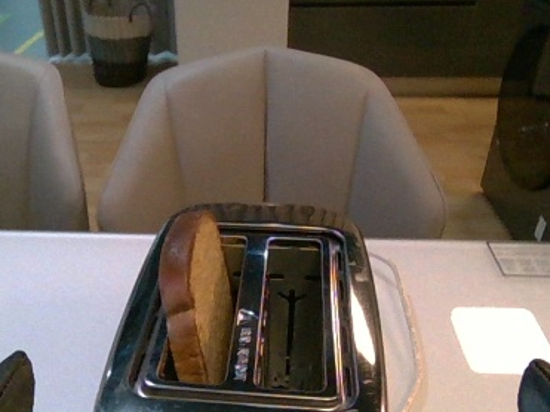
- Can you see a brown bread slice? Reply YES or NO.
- YES
